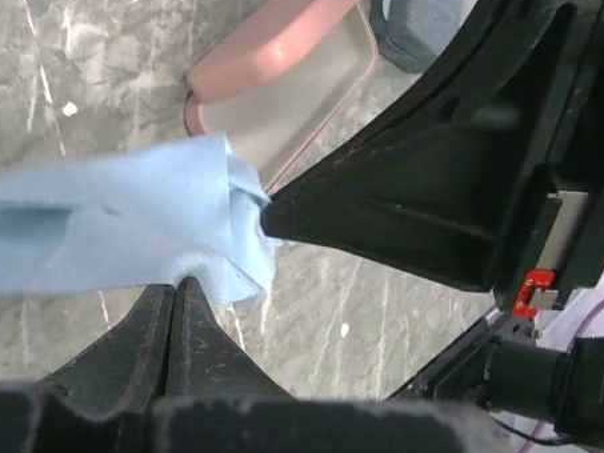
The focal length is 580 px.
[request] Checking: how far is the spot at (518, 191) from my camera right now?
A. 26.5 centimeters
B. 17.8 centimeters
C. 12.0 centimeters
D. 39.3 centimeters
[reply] B
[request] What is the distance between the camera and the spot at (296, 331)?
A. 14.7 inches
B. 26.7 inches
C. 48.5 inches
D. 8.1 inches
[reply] A
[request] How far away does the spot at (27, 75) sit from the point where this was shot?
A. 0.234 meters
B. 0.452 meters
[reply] A
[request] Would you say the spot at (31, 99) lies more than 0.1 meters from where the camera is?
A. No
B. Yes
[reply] B
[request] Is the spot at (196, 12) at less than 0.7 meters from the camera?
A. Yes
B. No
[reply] A
